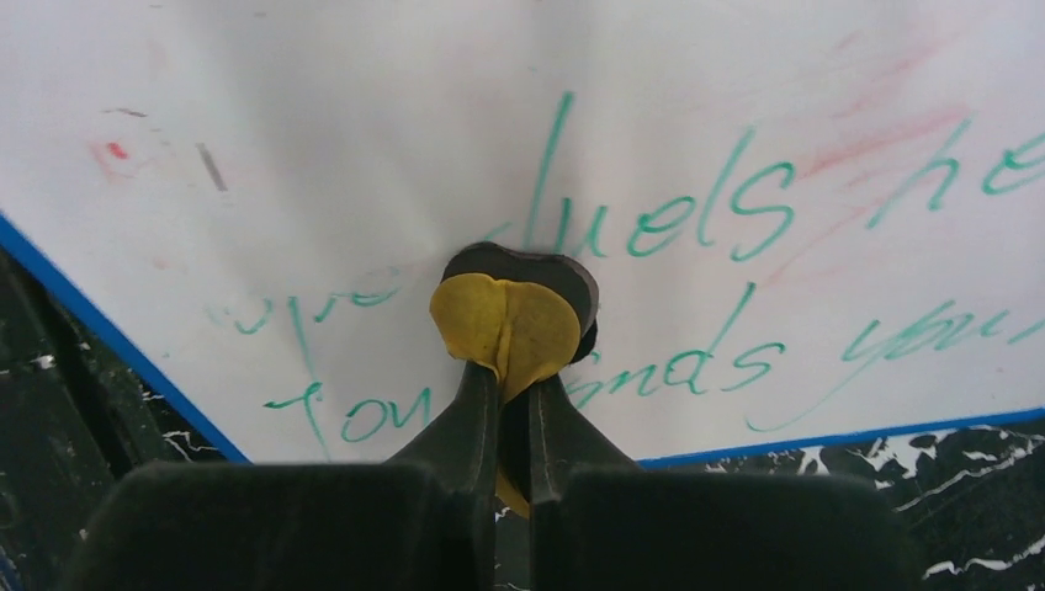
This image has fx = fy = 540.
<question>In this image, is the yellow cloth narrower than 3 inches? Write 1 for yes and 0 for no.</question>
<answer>1</answer>
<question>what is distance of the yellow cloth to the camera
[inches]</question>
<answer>around 4.6 inches</answer>
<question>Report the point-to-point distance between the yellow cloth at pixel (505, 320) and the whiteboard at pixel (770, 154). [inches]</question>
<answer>around 2.7 inches</answer>
